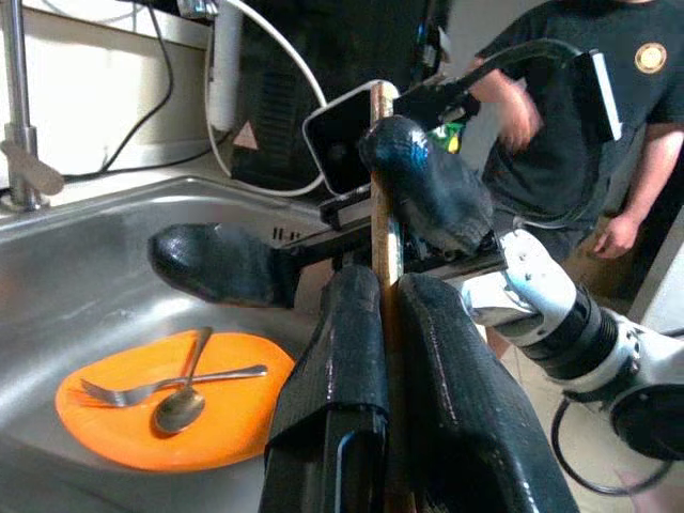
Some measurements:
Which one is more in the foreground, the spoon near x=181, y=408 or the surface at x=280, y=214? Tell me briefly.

The spoon near x=181, y=408 is closer.

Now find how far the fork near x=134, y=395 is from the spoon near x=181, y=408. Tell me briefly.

2.0 inches

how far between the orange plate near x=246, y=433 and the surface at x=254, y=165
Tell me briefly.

Roughly 17.1 inches.

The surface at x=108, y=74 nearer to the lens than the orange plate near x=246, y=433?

no

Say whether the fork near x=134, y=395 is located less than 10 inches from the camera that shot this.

no

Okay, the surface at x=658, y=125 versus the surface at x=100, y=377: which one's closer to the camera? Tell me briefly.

The surface at x=100, y=377, it seems.

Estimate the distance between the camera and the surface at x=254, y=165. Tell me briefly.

I'd estimate 27.3 inches.

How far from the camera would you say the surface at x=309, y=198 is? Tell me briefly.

26.9 inches or so.

